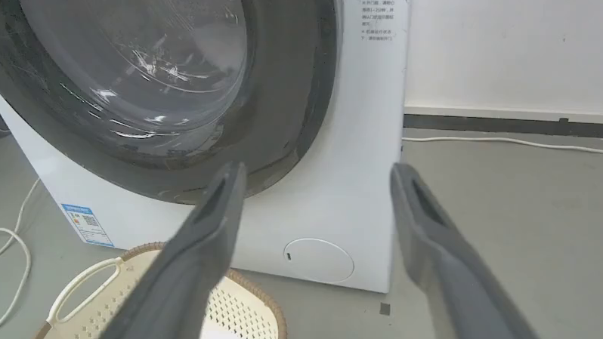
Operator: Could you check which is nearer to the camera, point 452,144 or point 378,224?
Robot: point 378,224
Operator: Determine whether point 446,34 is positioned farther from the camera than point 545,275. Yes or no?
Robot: yes
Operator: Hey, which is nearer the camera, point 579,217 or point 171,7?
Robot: point 171,7
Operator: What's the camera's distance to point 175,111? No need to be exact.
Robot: 50 cm
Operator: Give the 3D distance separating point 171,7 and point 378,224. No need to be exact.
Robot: 38 cm
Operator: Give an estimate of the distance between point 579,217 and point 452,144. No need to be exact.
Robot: 32 cm
